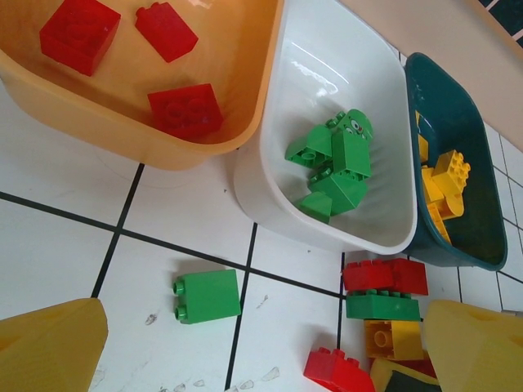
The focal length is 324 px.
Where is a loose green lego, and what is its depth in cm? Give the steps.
Position in the image: (206, 295)
Endpoints: (176, 300), (238, 293)
Size in the image = sqrt((238 - 176)**2 + (300 - 293)**2) = 62 px
Actual size ~ 4.2 cm
Distance = focal length * actual size / size in the image = 324 * 4.2 / 62 = 21.9 cm
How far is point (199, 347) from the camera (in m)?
0.216
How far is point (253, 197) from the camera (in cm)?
23.7
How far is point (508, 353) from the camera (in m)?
0.064
